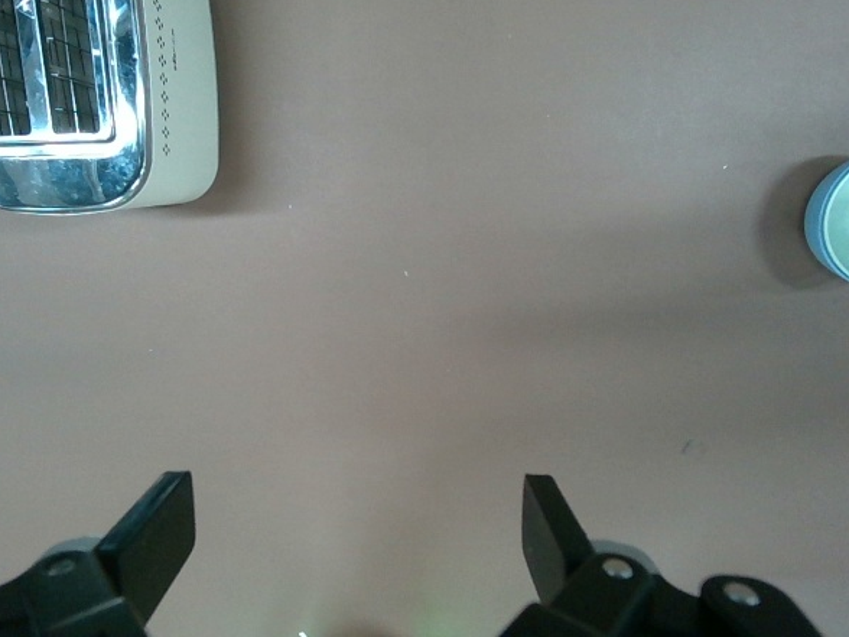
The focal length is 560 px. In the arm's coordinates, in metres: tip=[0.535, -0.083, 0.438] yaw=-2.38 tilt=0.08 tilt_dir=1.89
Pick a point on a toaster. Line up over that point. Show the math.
Toaster: at (72, 52)
Going straight down, the gripper lands at: (398, 287)
Error right in the image ≈ -0.235 m
Error up in the image ≈ 0.205 m
Image right, in the arm's axes = (cos(yaw), sin(yaw)) = (cos(-2.38), sin(-2.38)) = (-0.724, -0.690)
Image up, in the arm's axes = (-sin(yaw), cos(yaw)) = (0.690, -0.724)
Move = error right * image right + error up * image up = -0.235 * (-0.724, -0.690) + 0.205 * (0.690, -0.724) = (0.312, 0.014) m
New position = tip + move = (0.535, -0.083) + (0.312, 0.014) = (0.847, -0.069) m
Length of the move = sqrt(0.312^2 + 0.014^2) = 0.312 m
Lined up already (within 0.02 m)? 0.312 >= 0.02, so no
